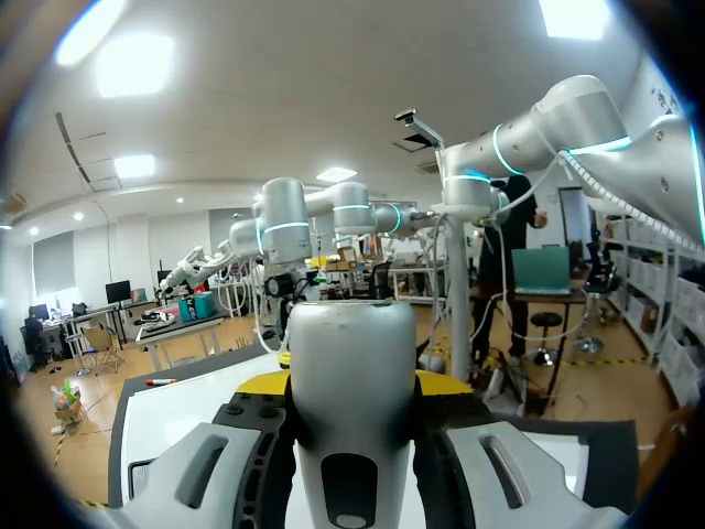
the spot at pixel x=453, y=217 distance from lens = 93 centimetres
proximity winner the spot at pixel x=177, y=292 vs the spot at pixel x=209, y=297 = the spot at pixel x=209, y=297
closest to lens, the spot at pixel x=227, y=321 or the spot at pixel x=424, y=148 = the spot at pixel x=424, y=148
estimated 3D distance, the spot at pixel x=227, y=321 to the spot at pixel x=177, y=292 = 125 centimetres
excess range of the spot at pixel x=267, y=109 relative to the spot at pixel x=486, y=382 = 71 centimetres
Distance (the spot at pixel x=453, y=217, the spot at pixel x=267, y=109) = 219 centimetres
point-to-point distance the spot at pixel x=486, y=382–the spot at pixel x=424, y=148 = 344 centimetres
